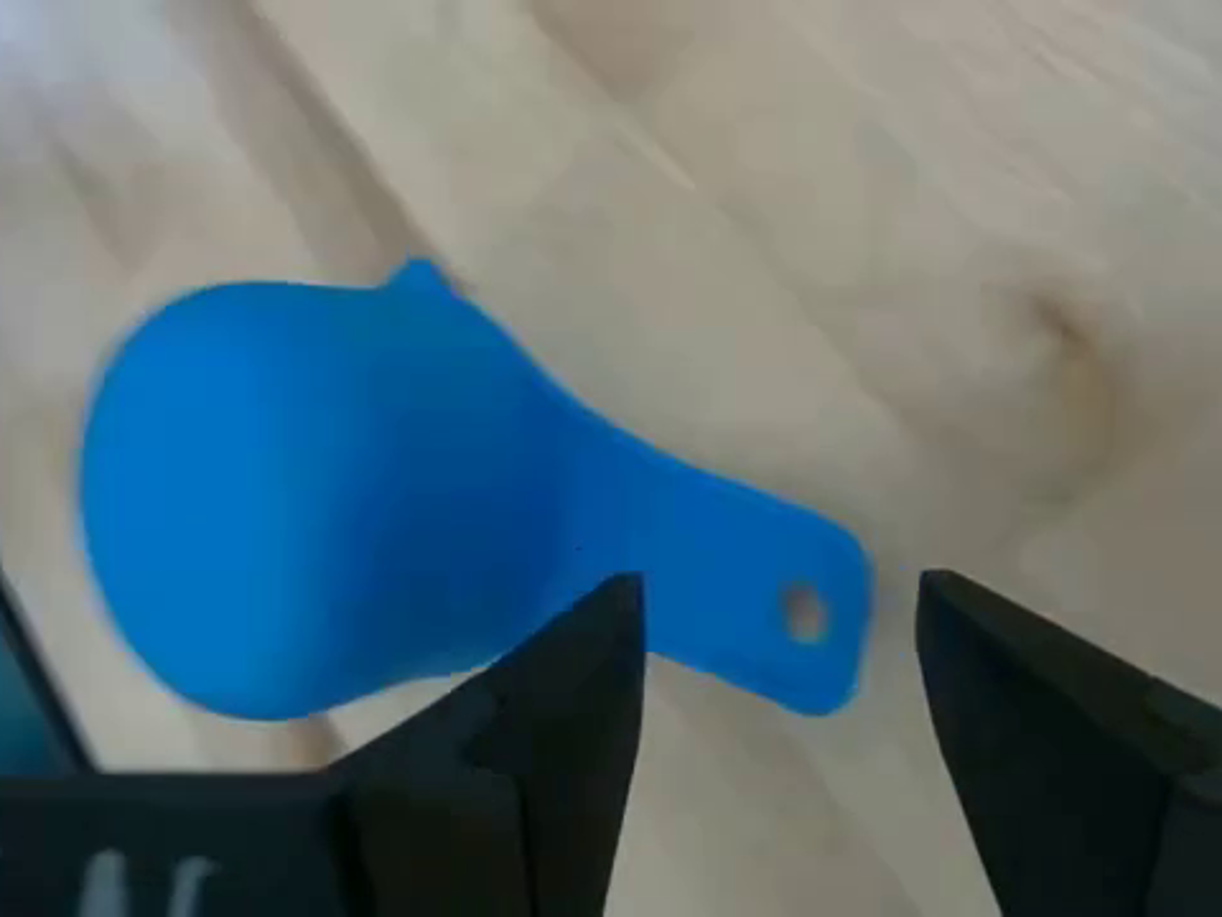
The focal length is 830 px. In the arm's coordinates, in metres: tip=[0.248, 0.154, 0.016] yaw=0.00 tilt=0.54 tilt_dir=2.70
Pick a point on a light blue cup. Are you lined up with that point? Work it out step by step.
Light blue cup: at (306, 424)
Where the gripper would land: (822, 574)
Error right in the image ≈ -0.064 m
Error up in the image ≈ 0.023 m
Image right, in the arm's axes = (cos(yaw), sin(yaw)) = (cos(0.00), sin(0.00)) = (1.000, 0.000)
Image up, in the arm's axes = (-sin(yaw), cos(yaw)) = (0.000, 1.000)
Move = error right * image right + error up * image up = -0.064 * (1.000, 0.000) + 0.023 * (0.000, 1.000) = (-0.064, 0.023) m
New position = tip + move = (0.248, 0.154) + (-0.064, 0.023) = (0.184, 0.177) m
Length of the move = sqrt((-0.064)^2 + 0.023^2) = 0.068 m
Lined up (within 0.02 m)? 0.068 >= 0.02, so no
